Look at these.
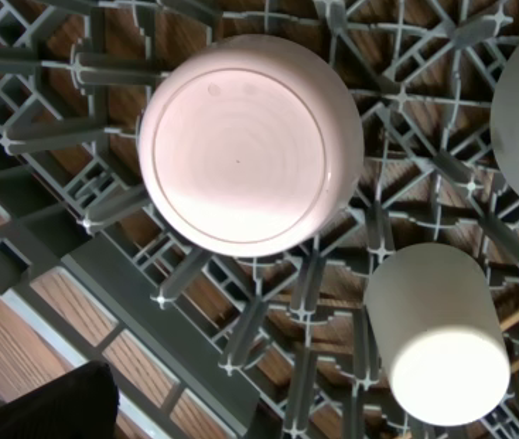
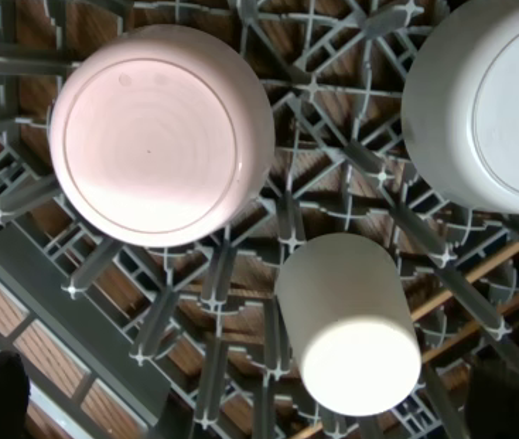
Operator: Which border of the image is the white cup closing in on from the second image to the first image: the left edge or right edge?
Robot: right edge
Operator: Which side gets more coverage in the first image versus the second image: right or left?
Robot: left
